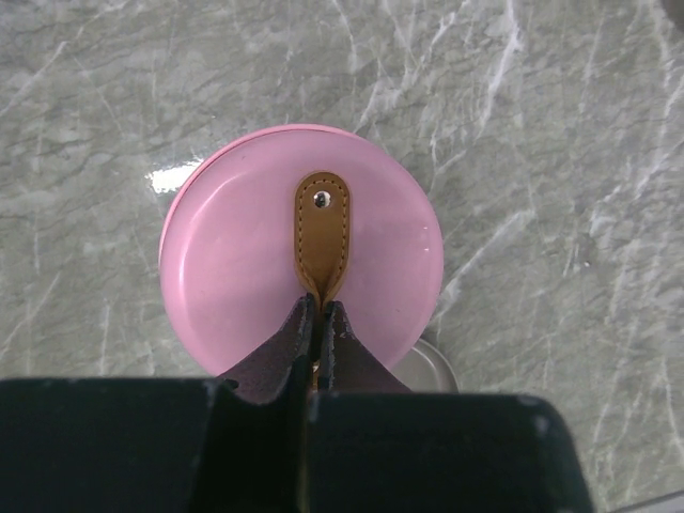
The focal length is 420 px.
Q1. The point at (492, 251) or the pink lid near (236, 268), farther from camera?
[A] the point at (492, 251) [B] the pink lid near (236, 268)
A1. [A] the point at (492, 251)

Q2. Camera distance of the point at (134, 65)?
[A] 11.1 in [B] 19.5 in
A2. [A] 11.1 in

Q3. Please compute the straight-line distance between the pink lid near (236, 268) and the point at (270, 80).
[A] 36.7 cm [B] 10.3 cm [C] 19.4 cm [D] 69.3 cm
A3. [C] 19.4 cm

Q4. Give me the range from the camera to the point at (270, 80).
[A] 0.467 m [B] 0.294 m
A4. [B] 0.294 m

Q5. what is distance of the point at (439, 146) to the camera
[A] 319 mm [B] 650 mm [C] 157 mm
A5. [A] 319 mm

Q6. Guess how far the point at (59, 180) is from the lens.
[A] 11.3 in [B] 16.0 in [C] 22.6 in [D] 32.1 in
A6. [A] 11.3 in

